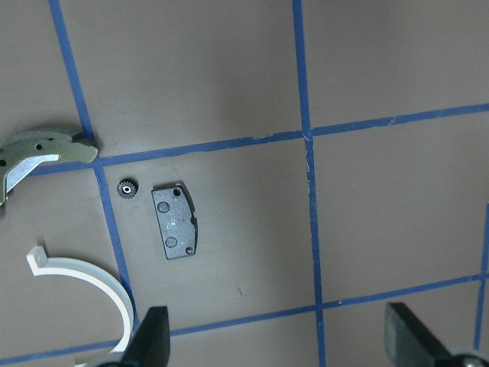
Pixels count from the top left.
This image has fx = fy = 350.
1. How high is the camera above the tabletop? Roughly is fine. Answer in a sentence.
It's 403 mm up.
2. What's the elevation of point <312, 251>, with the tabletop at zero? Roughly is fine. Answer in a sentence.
Its height is 0 mm.
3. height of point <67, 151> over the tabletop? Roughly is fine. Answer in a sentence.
It's 20 mm up.
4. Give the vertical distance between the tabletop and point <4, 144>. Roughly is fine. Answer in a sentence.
Its height is 21 mm.
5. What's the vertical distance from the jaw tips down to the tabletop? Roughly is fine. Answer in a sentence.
I'd estimate 268 mm.
